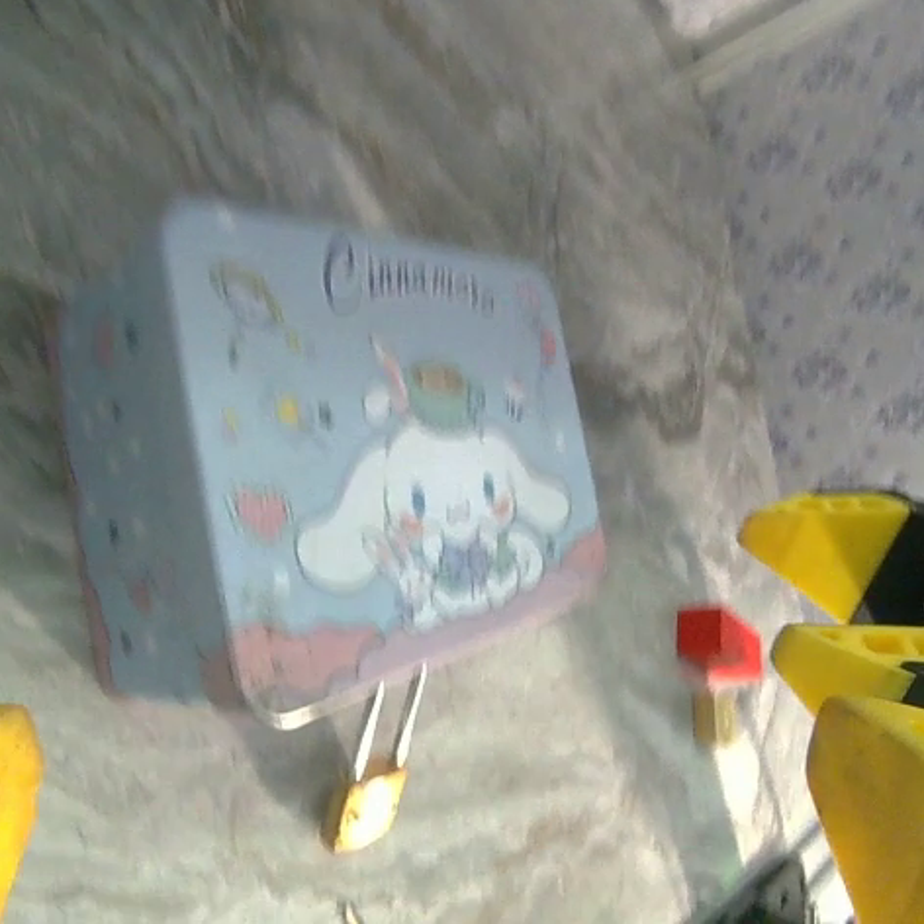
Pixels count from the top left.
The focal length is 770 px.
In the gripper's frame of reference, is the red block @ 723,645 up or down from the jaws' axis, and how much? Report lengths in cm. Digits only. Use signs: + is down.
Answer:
+23.6
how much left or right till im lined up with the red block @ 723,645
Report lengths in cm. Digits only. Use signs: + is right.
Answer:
+18.8
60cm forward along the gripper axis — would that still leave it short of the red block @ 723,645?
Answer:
no
